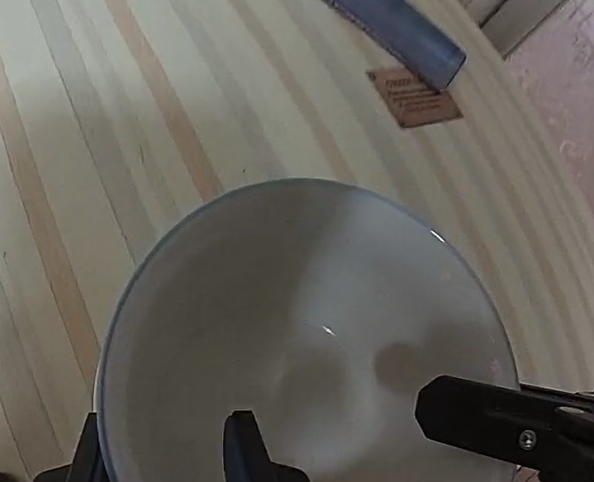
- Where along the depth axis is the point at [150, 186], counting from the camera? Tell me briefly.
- 265 mm from the camera.
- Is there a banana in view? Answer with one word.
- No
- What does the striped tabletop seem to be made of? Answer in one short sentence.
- It seems to be made of wood, or a surface made to look like wood.
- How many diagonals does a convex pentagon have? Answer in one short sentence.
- A convex pentagon has five diagonals.
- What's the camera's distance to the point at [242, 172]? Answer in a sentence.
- It's 291 mm away.
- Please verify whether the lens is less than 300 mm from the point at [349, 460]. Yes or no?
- Yes
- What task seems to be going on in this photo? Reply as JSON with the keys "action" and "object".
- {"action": "gripping or handling", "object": "white bowl"}
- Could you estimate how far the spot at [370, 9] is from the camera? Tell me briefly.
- Roughly 401 mm from the viewpoint.
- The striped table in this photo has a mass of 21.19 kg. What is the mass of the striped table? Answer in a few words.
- 21.19 kg
